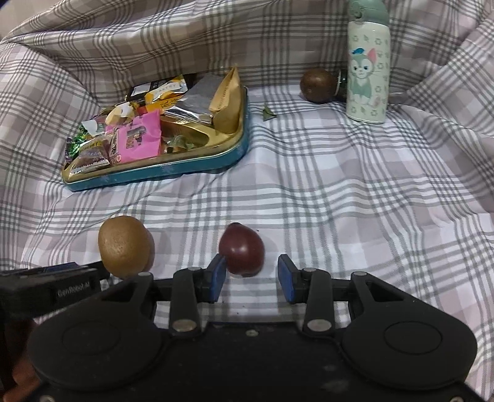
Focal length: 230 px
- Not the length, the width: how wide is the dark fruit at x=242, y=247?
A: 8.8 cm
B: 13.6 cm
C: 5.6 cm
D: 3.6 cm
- D
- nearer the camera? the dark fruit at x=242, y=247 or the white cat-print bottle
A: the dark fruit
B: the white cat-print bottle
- A
